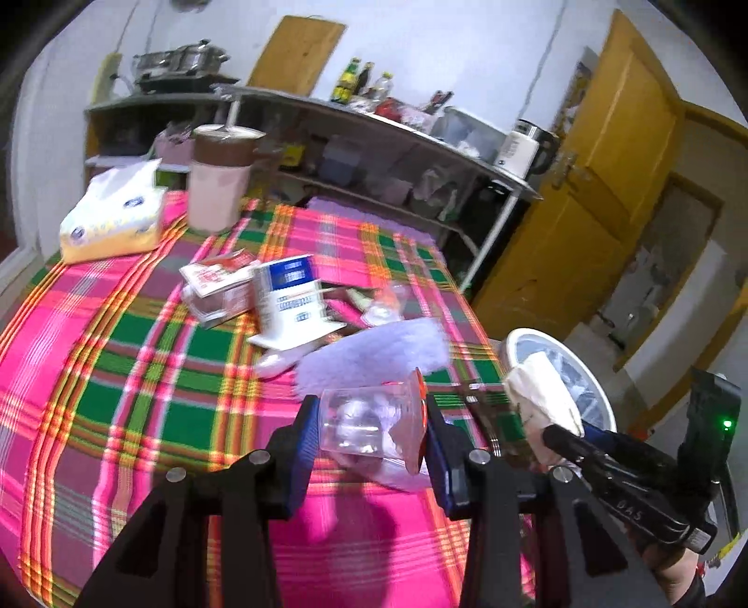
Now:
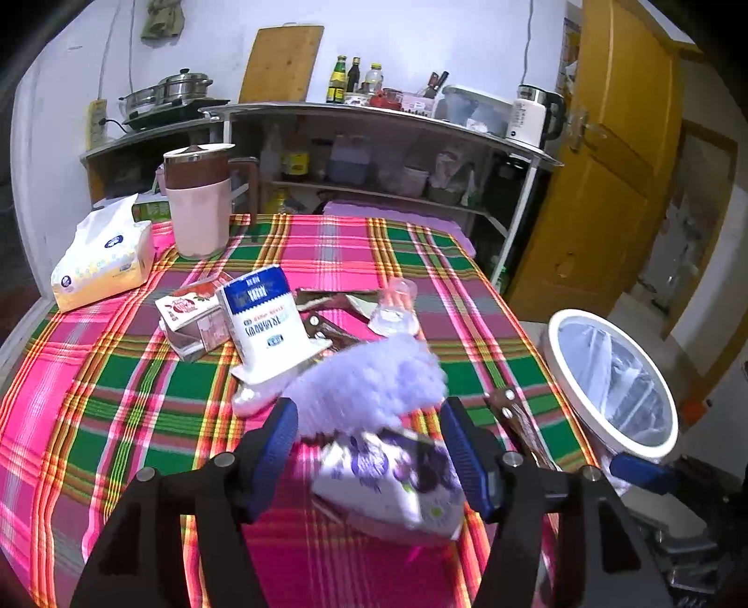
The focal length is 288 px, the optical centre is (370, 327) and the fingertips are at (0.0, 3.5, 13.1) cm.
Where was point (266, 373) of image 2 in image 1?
[289, 343]
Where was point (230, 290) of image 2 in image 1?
[272, 269]
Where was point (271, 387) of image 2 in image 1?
[289, 356]
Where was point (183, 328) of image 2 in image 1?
[211, 295]
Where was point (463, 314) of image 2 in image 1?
[438, 319]
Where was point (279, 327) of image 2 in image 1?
[307, 306]
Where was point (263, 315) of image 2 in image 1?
[297, 294]
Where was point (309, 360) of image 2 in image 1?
[325, 337]
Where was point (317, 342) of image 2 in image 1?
[331, 323]
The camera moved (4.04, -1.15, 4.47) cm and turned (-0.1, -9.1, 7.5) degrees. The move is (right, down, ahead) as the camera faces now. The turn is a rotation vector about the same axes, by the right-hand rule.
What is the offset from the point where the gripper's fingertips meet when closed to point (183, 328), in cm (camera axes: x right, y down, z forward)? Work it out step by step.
In image 1: (211, 295)
Lens distortion: too large to triangulate
Depth ≈ 17.5 cm
Right of the camera ≈ -13.5 cm
Down from the camera ≈ 0.1 cm
From the fingertips = (right, down, depth) - fingertips = (-13.5, 0.1, 17.5) - (0.0, 3.5, 13.1) = (-13.5, -3.4, 4.4) cm
Between the fingers? no
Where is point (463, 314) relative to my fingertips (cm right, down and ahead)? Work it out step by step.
In image 1: (438, 319)
Lens distortion: too large to triangulate
Depth ≈ 29.6 cm
Right of the camera ≈ 9.9 cm
Down from the camera ≈ -1.4 cm
From the fingertips = (right, down, depth) - fingertips = (9.9, -1.4, 29.6) - (0.0, 3.5, 13.1) = (9.9, -4.9, 16.5) cm
Between the fingers? no
